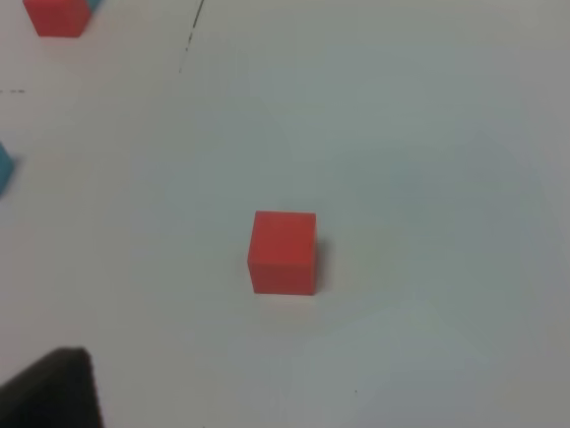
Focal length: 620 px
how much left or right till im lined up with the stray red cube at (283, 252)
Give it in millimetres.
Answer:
left 22 mm
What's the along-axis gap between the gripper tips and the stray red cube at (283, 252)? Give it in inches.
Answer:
9.7 in
